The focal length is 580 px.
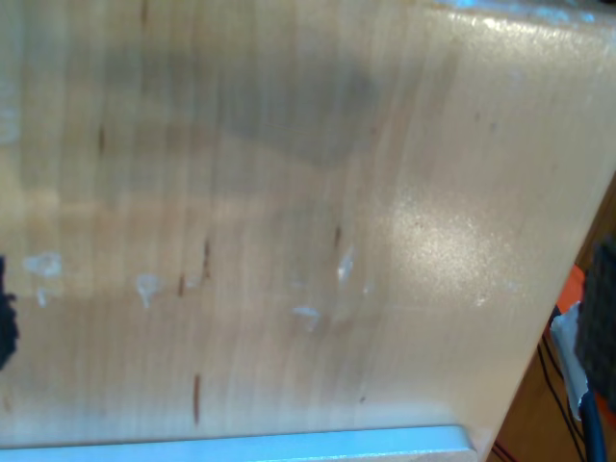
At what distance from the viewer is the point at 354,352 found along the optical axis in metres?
0.138

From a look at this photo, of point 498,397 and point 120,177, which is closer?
point 120,177

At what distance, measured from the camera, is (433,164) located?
0.118 m

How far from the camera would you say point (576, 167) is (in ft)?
0.412

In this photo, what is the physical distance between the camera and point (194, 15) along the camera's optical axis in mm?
98

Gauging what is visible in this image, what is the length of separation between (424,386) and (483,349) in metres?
0.017

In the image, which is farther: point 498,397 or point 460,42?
point 498,397

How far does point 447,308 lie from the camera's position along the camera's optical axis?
0.137 metres

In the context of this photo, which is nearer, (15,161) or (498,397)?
(15,161)

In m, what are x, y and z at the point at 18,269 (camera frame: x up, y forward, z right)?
(-0.008, 0.112, -0.056)

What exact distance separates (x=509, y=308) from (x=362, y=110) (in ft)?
0.208

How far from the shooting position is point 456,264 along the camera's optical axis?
13.1 cm

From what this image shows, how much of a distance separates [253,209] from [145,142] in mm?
24

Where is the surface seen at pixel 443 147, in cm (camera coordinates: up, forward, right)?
(1.6, 11.7, 2.6)

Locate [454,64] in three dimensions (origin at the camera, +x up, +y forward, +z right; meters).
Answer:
(0.030, 0.109, 0.026)

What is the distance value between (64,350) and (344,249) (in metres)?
0.062

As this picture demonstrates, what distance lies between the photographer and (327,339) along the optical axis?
13.4 cm

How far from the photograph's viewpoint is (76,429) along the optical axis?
0.134m

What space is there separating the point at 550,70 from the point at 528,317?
0.060m

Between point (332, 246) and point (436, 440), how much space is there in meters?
0.066

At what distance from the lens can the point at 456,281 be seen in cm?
13.3
